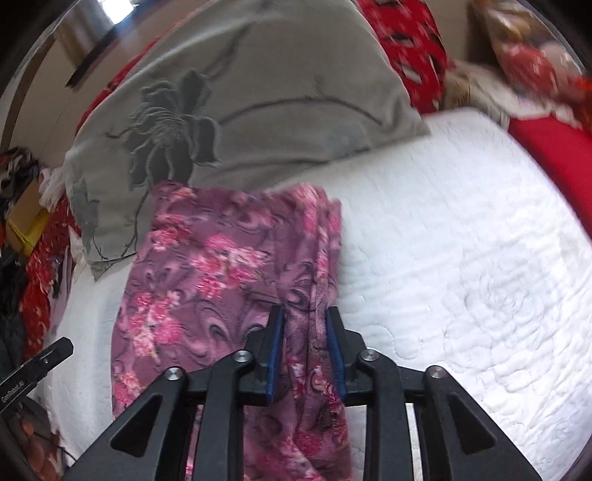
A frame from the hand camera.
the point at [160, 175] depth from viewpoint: 25 centimetres
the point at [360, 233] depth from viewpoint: 19 centimetres
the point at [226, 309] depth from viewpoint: 15 centimetres
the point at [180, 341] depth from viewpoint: 14 centimetres
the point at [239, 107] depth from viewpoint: 20 centimetres
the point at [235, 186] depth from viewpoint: 26 centimetres
